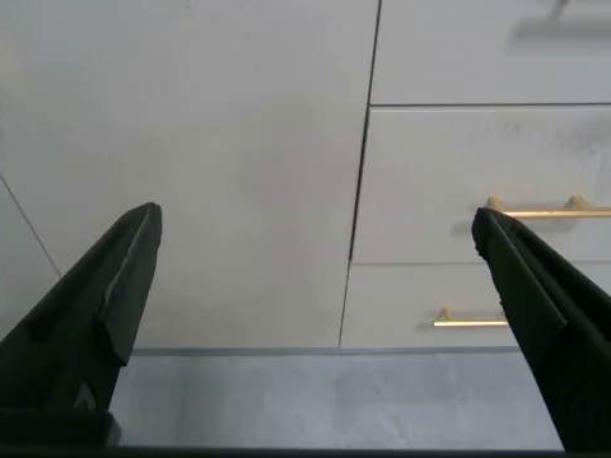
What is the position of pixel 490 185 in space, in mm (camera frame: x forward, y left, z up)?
(507, -223, 53)

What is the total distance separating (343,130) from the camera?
0.444 meters

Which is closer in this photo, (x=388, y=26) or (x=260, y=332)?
(x=388, y=26)

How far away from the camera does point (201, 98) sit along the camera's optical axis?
409 mm

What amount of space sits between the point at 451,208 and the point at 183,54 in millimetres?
361

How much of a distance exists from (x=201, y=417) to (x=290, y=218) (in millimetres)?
355

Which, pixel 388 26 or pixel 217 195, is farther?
pixel 217 195

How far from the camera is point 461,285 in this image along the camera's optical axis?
0.668 m

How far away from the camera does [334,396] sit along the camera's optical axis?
0.664 meters

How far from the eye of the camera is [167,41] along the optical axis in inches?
14.35

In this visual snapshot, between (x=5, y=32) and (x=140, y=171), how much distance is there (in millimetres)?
175

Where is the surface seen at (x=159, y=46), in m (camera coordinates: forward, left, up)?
(0.367, 0.131, 0.164)

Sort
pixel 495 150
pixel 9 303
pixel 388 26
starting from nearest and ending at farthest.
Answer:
pixel 388 26
pixel 495 150
pixel 9 303

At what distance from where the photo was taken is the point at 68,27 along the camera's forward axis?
0.350m

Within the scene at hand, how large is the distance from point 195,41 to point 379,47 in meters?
0.165

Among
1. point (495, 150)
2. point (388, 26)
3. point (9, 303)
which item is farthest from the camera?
point (9, 303)

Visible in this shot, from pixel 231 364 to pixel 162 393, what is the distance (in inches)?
4.67

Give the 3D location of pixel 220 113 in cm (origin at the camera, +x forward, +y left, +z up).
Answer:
(42.4, 8.7, 11.8)

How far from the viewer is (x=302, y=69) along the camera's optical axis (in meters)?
0.392

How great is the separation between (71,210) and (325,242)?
329mm

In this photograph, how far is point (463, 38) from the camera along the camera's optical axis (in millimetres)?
372

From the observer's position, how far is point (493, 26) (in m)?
0.369

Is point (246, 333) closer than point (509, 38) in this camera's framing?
No
